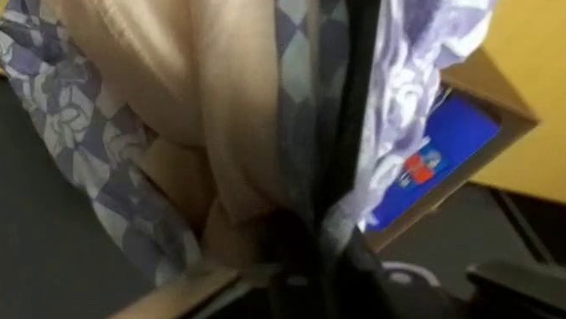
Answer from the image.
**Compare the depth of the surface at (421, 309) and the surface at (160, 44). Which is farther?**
surface at (160, 44)

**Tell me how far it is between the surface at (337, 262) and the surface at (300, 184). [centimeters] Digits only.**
2.0

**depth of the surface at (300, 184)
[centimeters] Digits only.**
15.1

